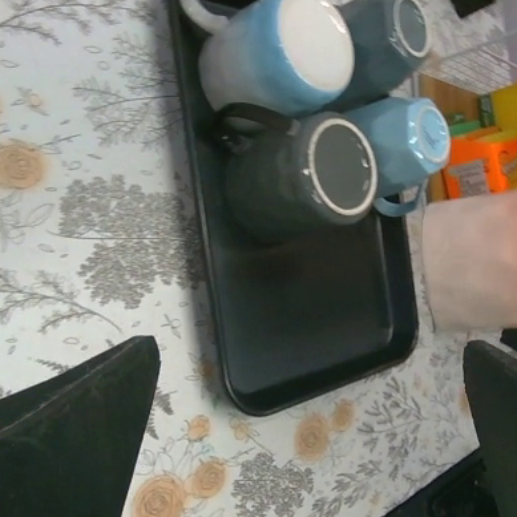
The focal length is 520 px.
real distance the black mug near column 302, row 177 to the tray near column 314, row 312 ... 150 mm.
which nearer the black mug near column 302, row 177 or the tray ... The black mug.
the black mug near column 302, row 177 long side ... 113 mm.
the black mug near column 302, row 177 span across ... 80 mm.
